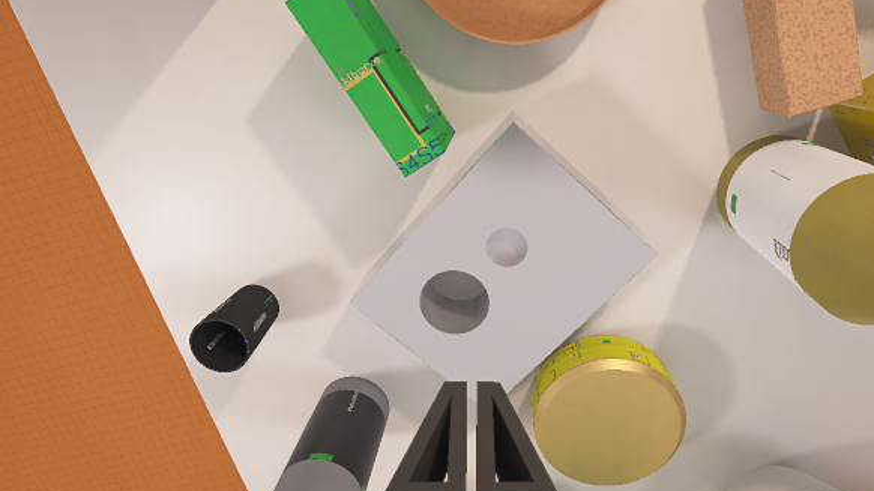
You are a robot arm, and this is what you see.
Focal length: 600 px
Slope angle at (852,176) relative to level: 90 degrees
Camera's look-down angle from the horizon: 69 degrees
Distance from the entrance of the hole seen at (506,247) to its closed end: 0.8 cm
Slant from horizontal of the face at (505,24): 0 degrees
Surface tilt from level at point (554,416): 0 degrees
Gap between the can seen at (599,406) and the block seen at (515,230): 1.8 cm
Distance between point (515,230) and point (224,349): 17.4 cm
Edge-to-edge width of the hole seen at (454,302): 3.6 cm
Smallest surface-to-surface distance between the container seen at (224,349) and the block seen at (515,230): 5.5 cm
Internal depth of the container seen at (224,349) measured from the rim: 4.6 cm
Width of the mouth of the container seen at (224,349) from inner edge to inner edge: 2.9 cm
